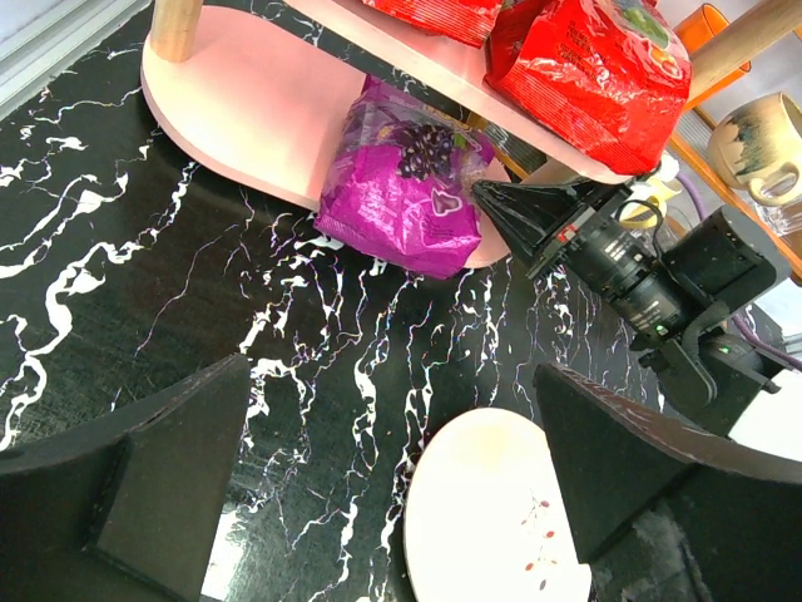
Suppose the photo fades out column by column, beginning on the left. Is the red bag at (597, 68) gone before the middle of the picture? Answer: no
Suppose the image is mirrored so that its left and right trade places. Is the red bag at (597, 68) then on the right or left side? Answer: left
